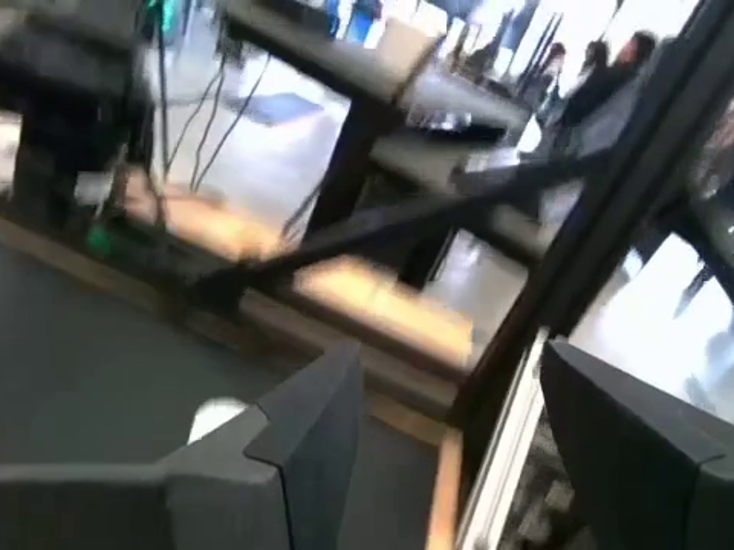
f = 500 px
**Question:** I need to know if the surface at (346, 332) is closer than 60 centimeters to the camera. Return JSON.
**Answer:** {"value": true}

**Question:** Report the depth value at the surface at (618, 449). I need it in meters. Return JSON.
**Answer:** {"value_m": 0.070}

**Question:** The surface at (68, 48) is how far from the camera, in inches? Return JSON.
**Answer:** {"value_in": 13.2}

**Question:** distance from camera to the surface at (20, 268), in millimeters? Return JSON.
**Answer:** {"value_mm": 354}

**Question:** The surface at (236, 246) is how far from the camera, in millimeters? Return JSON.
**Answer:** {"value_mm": 464}

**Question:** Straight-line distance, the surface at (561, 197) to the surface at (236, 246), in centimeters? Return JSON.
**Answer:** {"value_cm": 28.7}

